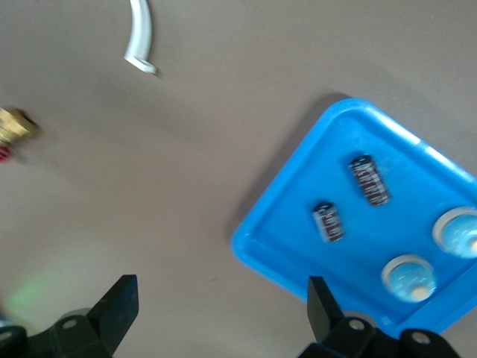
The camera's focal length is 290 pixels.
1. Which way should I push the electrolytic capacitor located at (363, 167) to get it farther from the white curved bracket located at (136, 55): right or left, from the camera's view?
right
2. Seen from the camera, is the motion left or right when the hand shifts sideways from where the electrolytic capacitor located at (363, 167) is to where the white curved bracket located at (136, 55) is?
left
